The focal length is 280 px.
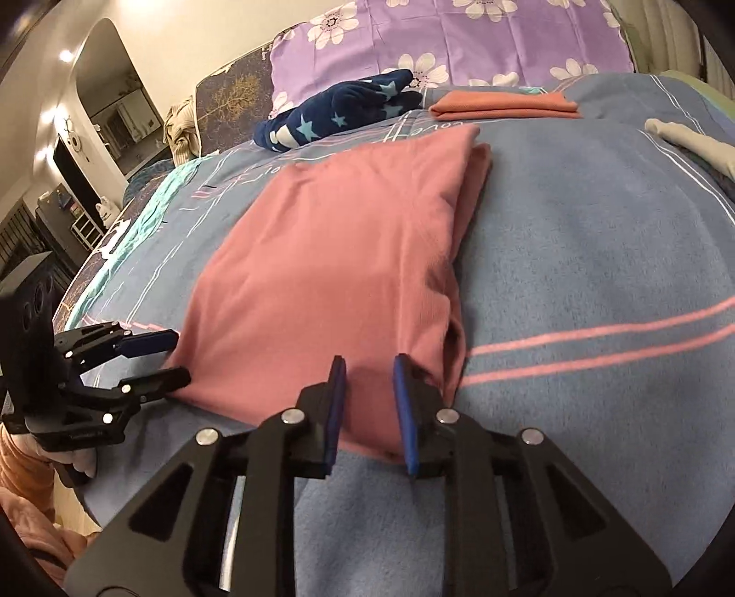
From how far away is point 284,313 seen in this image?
15.4 cm

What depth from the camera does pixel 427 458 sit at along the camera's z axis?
2.53 inches

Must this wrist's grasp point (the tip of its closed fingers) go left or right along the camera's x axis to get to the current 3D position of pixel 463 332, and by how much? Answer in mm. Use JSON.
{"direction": "right", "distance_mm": 41}

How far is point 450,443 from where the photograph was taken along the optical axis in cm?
6.8

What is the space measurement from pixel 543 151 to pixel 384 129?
0.23 meters

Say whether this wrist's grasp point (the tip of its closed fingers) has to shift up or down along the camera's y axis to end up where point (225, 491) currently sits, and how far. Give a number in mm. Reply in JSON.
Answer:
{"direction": "down", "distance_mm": 17}

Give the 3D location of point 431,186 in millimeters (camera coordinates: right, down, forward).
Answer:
(38, -63, 158)

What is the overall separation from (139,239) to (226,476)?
847 millimetres

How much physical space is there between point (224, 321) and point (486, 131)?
11.73 inches

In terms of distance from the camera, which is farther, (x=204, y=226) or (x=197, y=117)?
(x=197, y=117)

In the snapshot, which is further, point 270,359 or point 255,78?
point 255,78

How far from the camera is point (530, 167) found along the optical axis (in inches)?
6.86

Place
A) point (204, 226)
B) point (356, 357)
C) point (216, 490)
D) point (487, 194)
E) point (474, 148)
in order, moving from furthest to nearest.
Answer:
point (204, 226) > point (474, 148) > point (487, 194) > point (356, 357) > point (216, 490)

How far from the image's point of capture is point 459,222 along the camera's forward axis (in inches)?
6.07

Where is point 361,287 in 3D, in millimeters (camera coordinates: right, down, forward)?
(-3, -2, 144)

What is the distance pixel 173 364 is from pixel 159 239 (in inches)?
16.54

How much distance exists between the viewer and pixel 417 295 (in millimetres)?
121

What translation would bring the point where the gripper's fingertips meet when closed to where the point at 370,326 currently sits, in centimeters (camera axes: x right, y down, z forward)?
(0.0, -2.0, 0.2)

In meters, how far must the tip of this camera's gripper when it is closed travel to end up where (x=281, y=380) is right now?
0.04

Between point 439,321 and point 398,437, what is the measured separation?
0.05 metres

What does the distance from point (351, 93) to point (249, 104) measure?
0.94 meters

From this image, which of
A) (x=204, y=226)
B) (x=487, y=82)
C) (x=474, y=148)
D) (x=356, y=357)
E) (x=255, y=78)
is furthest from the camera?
(x=255, y=78)

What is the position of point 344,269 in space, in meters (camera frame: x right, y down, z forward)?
(-0.013, -0.012, 0.155)

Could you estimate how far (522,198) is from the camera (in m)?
0.16

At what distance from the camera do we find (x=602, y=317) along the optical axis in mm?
93

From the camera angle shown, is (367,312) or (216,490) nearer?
(216,490)

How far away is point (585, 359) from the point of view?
0.290 ft
